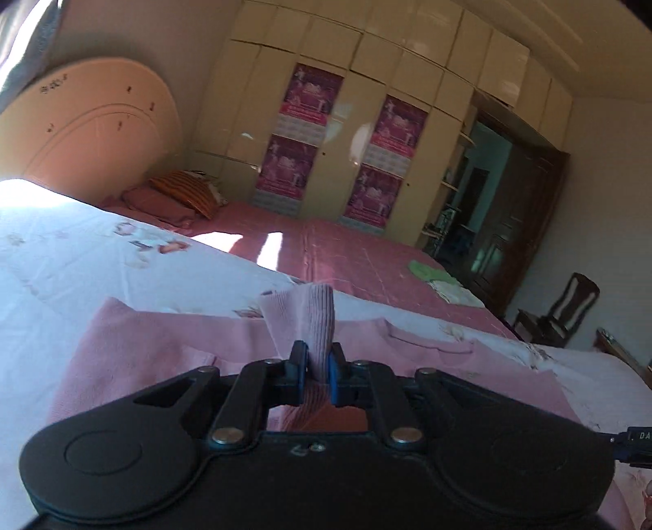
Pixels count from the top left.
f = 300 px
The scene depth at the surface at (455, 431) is 0.06 metres.
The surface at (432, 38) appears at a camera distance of 1.79 metres.
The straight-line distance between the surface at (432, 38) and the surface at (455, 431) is 2.79 metres.
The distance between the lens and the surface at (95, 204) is 0.99 metres.
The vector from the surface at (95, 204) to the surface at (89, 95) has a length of 0.48 metres.
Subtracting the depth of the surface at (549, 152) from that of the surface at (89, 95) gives -1.65 metres.
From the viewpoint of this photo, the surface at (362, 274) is 1.27 metres away.
